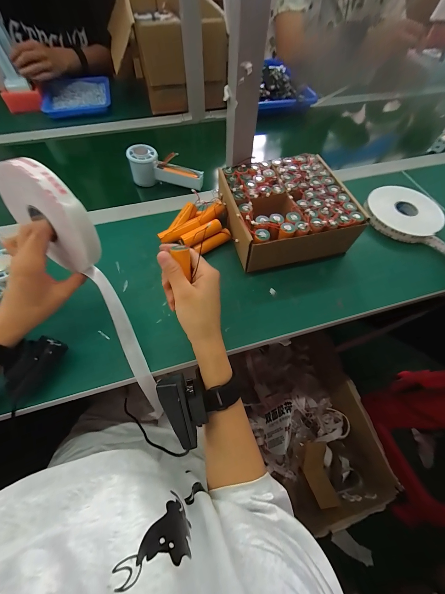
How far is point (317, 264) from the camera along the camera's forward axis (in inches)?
15.67

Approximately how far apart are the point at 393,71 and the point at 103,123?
0.886 meters

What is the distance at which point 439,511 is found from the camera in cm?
65.7

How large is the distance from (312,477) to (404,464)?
1.157 ft

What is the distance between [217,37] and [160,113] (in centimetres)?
21.3

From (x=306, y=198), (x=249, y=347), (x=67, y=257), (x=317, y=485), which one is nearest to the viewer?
(x=67, y=257)

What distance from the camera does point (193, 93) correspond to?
0.612 meters

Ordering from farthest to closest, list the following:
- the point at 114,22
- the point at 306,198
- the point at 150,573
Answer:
the point at 114,22 > the point at 306,198 > the point at 150,573

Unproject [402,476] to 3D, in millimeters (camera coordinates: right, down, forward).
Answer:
(552, 547, 710)

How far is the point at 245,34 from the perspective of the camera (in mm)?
278

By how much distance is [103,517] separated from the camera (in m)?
0.179

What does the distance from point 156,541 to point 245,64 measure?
1.616ft

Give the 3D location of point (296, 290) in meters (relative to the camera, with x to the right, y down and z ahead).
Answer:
(0.118, -0.010, 0.370)

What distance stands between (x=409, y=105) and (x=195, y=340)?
3.745 feet

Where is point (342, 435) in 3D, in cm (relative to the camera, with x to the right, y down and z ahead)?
(35.2, 40.7, 68.2)

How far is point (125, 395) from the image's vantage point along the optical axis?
0.462m

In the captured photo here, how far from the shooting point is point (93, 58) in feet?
2.435

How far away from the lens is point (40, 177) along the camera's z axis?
0.708 feet

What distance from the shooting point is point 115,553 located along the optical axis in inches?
6.08

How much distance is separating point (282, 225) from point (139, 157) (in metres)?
0.317

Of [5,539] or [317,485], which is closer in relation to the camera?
[5,539]

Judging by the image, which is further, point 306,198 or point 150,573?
point 306,198

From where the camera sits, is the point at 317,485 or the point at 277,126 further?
the point at 277,126
